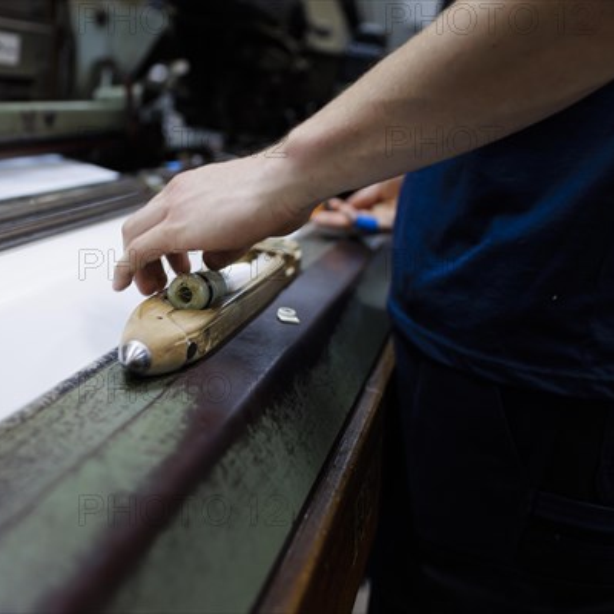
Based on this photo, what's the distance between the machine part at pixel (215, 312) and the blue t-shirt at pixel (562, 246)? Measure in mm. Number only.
362

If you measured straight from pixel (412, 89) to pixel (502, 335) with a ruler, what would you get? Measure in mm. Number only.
336

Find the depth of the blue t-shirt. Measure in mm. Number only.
819

